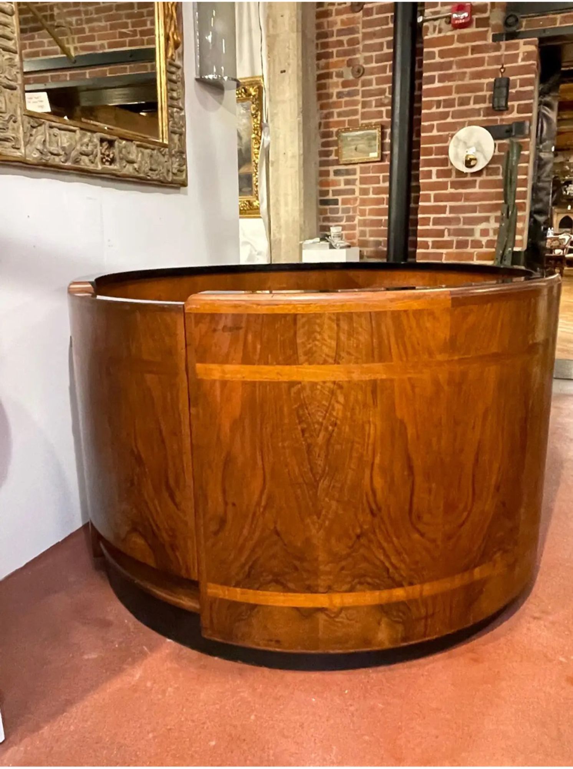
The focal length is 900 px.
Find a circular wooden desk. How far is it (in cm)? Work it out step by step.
Position in the image: (318, 443)
Edge pixels: (80, 428), (541, 459)
Size in the image = sqrt((541 - 80)**2 + (459 - 428)**2) = 462 px
Actual size ~ 160.0 cm
Depth = focal length * actual size / size in the image = 900 * 160.0 / 462 = 311.7 cm
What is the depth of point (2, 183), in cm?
342.5
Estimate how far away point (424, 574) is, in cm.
312.9
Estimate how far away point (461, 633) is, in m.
3.225
